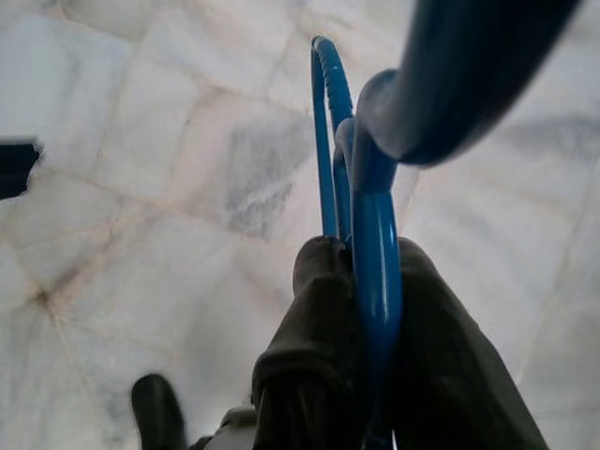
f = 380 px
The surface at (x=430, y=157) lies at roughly 6 centimeters from the camera.
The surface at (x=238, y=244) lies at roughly 66 centimeters from the camera.
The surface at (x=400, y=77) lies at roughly 6 centimeters from the camera.
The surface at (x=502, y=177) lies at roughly 69 centimeters from the camera.
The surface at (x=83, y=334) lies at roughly 64 centimeters from the camera.
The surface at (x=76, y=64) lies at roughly 75 centimeters from the camera.
